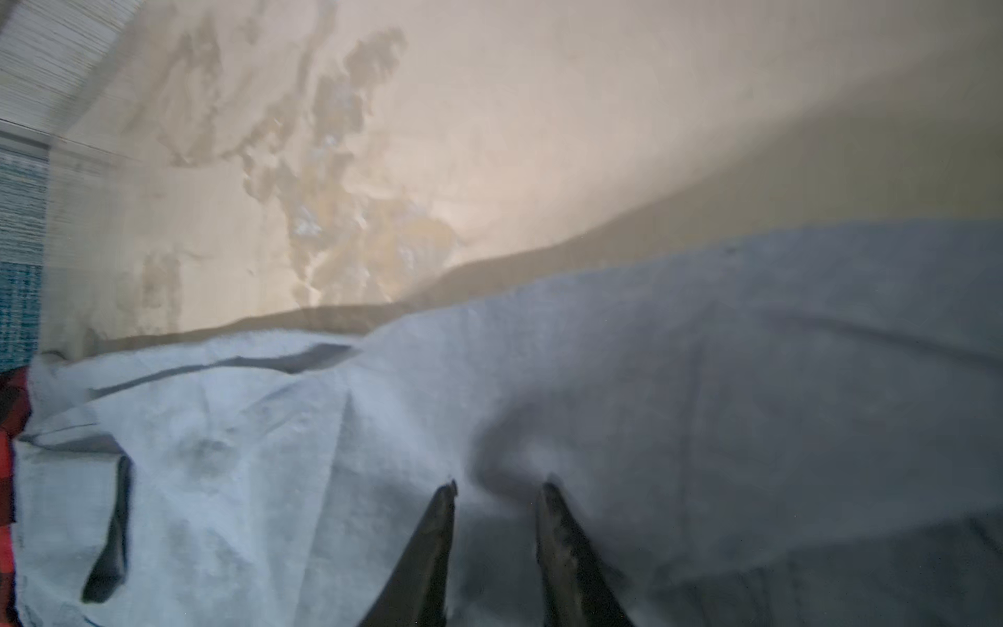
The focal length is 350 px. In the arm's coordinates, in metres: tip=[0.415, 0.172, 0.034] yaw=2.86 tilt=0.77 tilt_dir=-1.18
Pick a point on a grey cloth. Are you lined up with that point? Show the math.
Grey cloth: at (750, 395)
Spot straight below the gripper: (505, 500)
Gap right in the picture ≈ 0.060 m
Gap up in the picture ≈ 0.031 m
Picture right, in the arm's axes = (cos(yaw), sin(yaw)) = (cos(2.86), sin(2.86)) = (-0.961, 0.278)
Picture up, in the arm's axes = (-sin(yaw), cos(yaw)) = (-0.278, -0.961)
Move = gap right × picture right + gap up × picture up = 0.060 × (-0.961, 0.278) + 0.031 × (-0.278, -0.961) = (-0.066, -0.013) m
Goal = tip + move = (0.415, 0.172) + (-0.066, -0.013) = (0.349, 0.159) m
Distance to move = √((-0.066)² + (-0.013)²) = 0.067 m
Lined up (within 0.02 m)? 0.067 ≥ 0.02, so no
